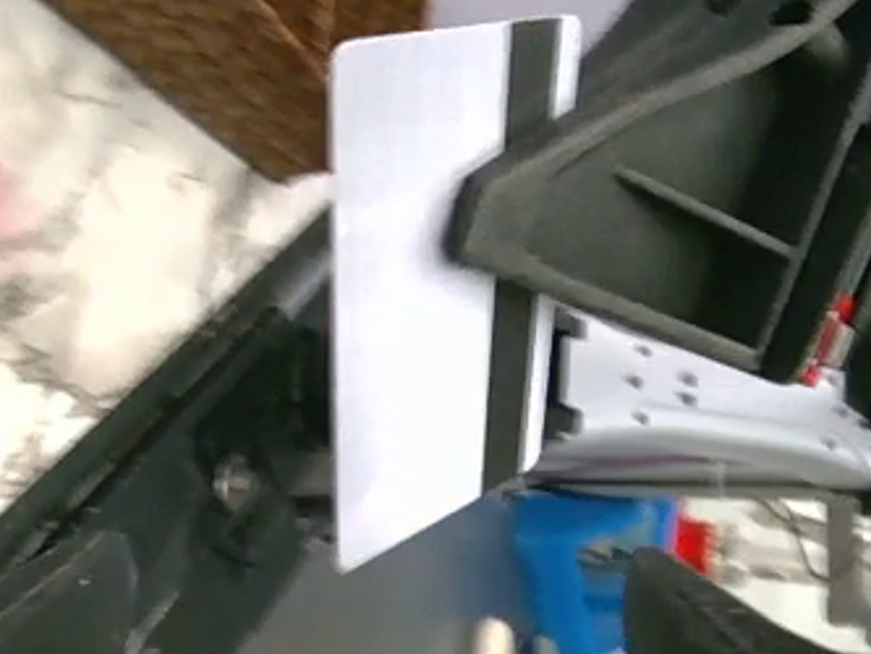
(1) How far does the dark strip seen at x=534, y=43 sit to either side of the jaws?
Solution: 0.026m to the right
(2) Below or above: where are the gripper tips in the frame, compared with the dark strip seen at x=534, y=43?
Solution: below
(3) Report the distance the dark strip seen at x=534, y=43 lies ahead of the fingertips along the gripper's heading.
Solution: approx. 0.069m
